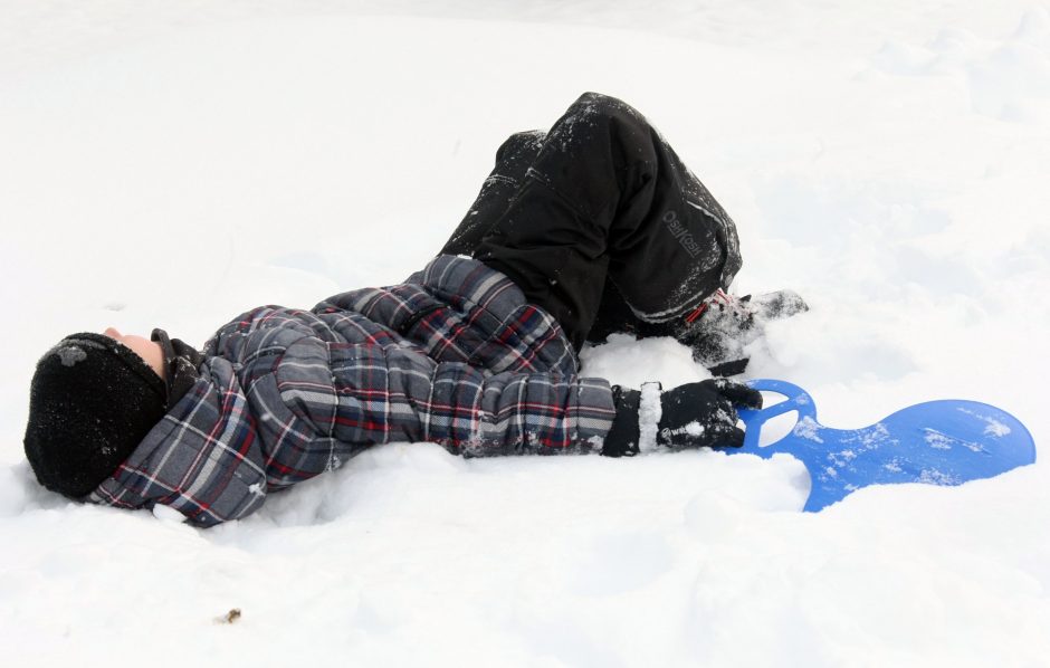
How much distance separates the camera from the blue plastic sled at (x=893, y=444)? Somewhere near 166.5 centimeters.
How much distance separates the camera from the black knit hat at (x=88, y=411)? Somewhere near 153.6 centimeters.
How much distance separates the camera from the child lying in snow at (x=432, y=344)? Somewhere near 183.5 centimeters.
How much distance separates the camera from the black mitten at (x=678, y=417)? Somewhere near 169.6 centimeters.
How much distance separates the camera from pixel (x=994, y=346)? Somewhere near 186.4 centimeters.
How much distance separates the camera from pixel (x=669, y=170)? Somewhere near 186.3 centimeters.
